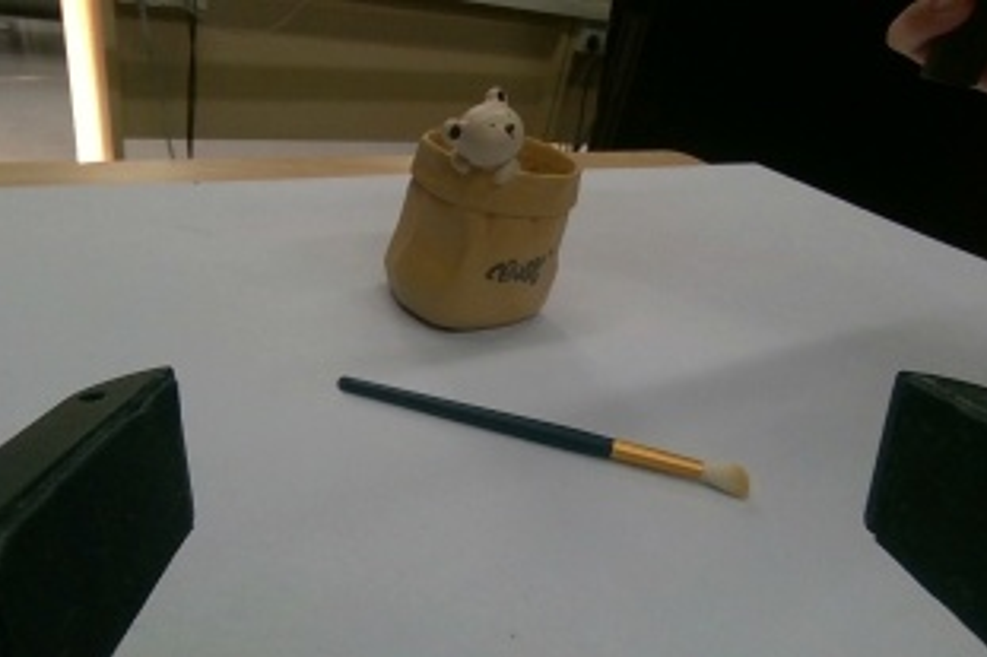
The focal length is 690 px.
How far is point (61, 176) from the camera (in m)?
0.428
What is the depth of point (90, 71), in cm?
147.9
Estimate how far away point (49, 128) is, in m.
2.288
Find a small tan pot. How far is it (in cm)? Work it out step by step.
Position in the image: (474, 252)
Edges: (404, 212), (558, 252)
Apparent span = sqrt((558 - 404)**2 + (252 - 212)**2) = 159 px
Actual span ~ 7.4 cm
Depth = focal length * actual span / apparent span = 690 * 7.4 / 159 = 32.1 cm
